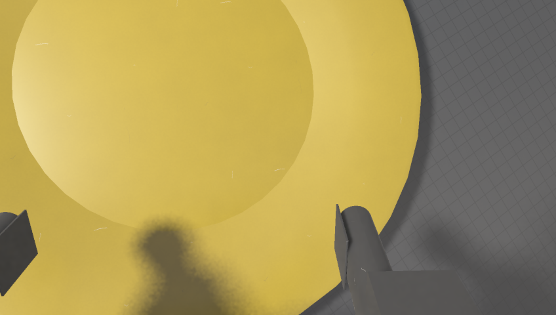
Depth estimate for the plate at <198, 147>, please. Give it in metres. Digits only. 0.224
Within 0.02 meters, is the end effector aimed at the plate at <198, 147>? Yes
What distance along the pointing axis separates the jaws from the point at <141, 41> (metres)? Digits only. 0.095
